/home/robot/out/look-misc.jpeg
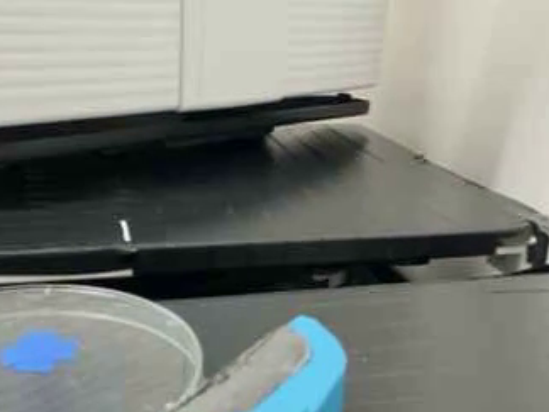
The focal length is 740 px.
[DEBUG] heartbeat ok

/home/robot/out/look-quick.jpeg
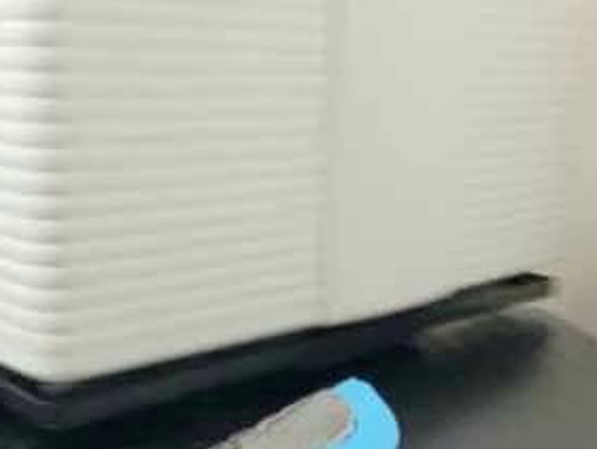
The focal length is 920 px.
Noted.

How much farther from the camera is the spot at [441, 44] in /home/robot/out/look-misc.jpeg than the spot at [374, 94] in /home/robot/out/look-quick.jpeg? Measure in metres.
0.154
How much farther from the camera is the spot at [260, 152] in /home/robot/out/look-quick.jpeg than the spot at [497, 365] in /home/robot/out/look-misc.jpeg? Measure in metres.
0.128
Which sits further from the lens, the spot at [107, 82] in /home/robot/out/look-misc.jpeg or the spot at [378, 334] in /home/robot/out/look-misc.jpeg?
spot at [107, 82] in /home/robot/out/look-misc.jpeg
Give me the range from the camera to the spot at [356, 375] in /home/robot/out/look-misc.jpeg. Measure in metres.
0.201
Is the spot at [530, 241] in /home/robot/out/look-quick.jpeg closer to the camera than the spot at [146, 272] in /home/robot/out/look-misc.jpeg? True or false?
false
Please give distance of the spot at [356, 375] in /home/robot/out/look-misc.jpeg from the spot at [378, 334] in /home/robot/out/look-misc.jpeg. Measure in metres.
0.028
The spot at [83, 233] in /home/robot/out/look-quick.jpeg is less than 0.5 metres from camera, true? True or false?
true
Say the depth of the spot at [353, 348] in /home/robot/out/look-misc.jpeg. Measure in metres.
0.217
